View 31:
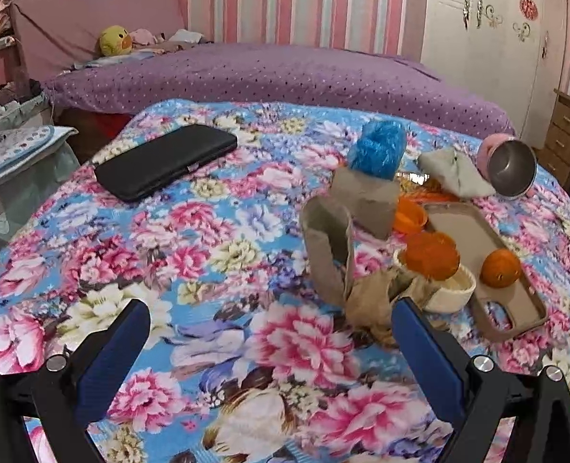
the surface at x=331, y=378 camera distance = 132 mm
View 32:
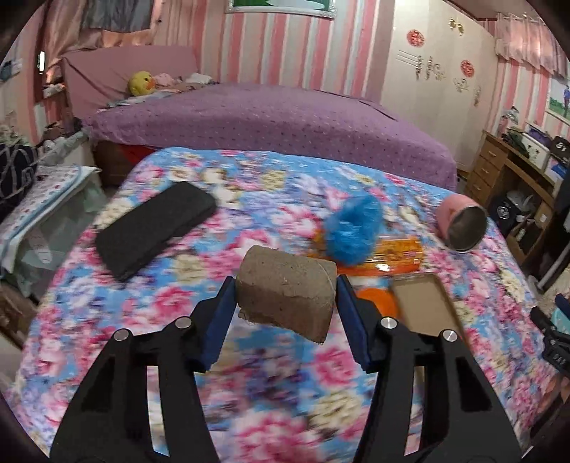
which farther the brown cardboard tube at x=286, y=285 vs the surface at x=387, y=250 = The surface at x=387, y=250
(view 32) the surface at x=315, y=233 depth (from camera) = 246 mm
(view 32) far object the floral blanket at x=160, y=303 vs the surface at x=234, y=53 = The surface at x=234, y=53
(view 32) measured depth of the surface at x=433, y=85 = 1580 mm
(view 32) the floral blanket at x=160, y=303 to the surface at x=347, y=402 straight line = 167 mm
